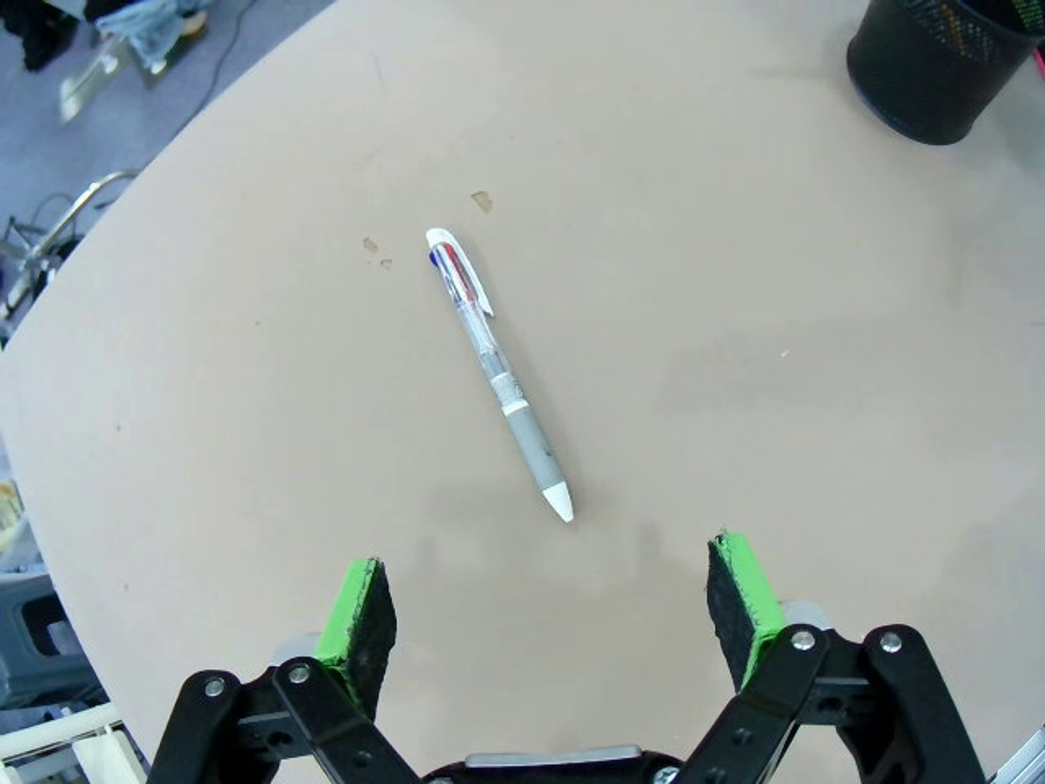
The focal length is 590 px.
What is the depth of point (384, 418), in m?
0.263
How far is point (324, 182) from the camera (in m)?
0.282
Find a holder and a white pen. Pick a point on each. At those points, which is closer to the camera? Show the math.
Holder: at (947, 67), depth ≈ 17.2 cm
White pen: at (498, 373), depth ≈ 24.8 cm
Compare the depths: 17.2 < 24.8
Closer to the camera: holder
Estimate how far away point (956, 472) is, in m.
0.216
